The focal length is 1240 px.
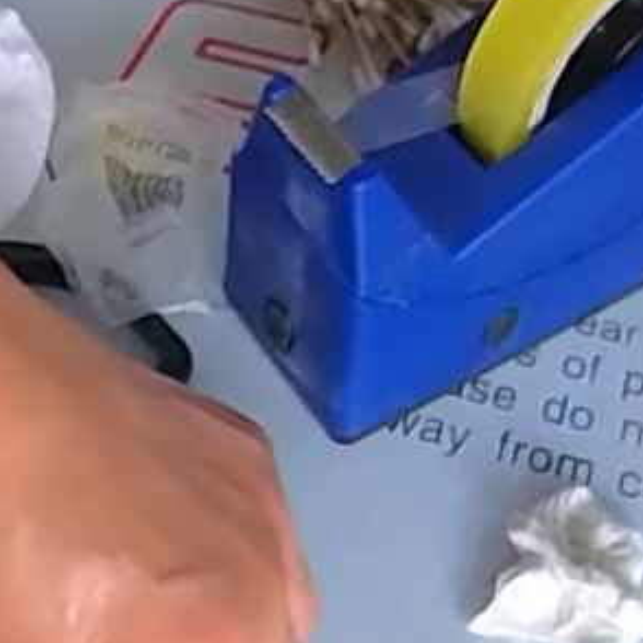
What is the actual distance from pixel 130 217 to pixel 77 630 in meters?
0.17

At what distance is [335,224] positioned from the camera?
316mm

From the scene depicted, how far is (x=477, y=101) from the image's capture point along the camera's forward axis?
13.15 inches

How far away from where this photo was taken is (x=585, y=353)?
39.6 cm

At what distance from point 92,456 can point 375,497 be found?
13.4 centimetres

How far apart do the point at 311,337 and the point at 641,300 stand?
0.12m

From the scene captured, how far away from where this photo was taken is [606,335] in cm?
39.9

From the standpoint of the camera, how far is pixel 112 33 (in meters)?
0.49

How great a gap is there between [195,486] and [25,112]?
0.18 m

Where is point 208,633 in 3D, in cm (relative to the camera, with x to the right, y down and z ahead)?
(-2.2, 6.1, 24.8)

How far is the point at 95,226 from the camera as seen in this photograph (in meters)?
0.39

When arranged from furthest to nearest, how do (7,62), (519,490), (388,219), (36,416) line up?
(7,62), (519,490), (388,219), (36,416)

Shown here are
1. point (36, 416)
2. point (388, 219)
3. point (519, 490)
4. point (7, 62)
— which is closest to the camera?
point (36, 416)

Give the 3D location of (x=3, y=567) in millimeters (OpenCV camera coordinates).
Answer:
(-61, 47, 243)

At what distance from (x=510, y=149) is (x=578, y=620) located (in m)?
0.13

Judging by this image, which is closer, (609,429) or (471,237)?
(471,237)

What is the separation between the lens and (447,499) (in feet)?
1.19

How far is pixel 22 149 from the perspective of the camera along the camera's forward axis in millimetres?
396

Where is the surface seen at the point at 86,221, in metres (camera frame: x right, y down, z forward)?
(-0.074, -0.032, 0.395)

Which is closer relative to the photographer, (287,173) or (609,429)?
(287,173)

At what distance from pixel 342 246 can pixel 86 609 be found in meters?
0.12

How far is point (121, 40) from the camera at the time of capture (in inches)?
19.45

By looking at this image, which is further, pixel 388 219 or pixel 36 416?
pixel 388 219
